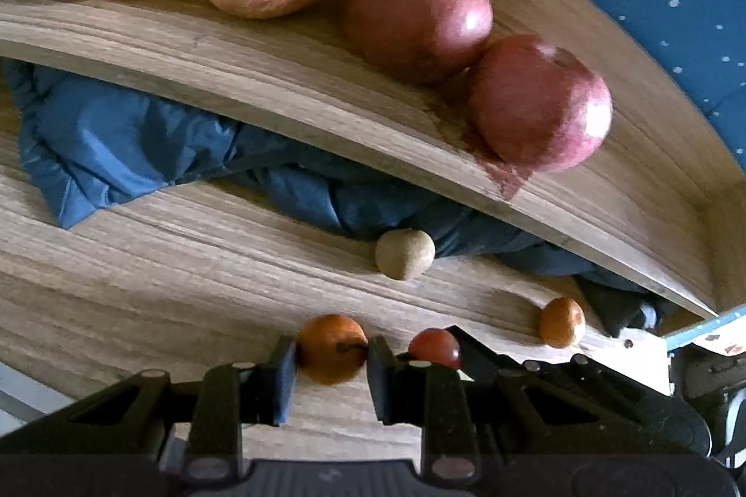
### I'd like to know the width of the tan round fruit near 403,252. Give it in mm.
31

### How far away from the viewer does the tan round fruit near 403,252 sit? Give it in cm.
20.1

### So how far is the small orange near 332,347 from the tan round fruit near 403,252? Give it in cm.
7.0

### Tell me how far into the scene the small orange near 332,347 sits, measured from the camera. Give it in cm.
15.0

